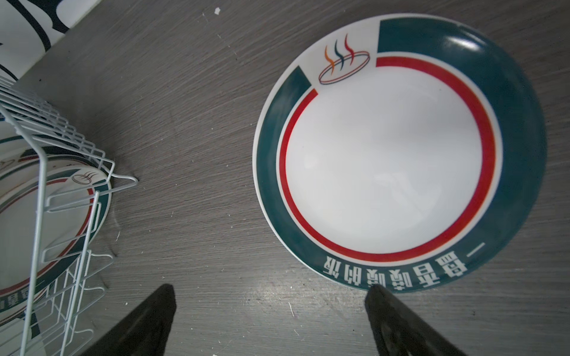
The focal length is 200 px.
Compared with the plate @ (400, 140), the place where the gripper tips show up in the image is lower.
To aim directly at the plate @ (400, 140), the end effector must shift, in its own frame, up.
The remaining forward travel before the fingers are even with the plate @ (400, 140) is 0.086 meters.
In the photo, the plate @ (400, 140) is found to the right of the gripper.
